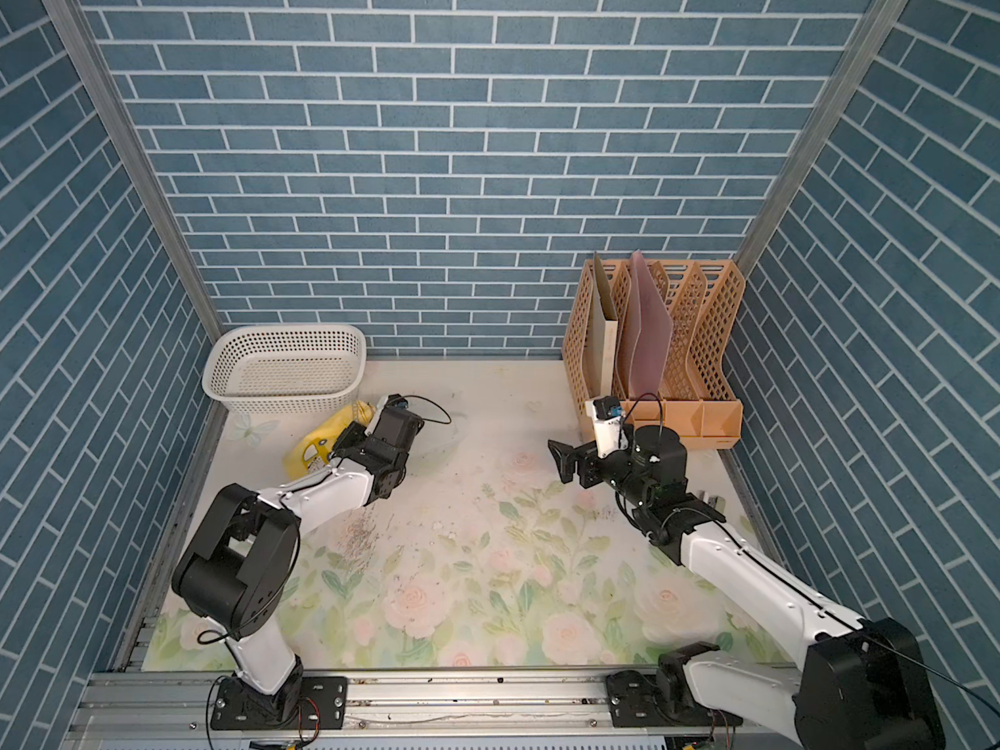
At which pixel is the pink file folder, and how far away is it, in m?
(646, 325), 0.937 m
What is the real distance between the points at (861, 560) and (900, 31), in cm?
79.8
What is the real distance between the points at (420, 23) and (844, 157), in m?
0.723
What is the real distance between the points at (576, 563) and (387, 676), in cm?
38.6
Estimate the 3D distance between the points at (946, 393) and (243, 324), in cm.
128.1
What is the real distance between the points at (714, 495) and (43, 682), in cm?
117.4
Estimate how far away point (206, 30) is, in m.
0.738
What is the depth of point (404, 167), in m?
0.901
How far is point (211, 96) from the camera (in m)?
0.807
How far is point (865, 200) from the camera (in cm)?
76.1
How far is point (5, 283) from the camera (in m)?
0.622
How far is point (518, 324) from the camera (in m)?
1.189
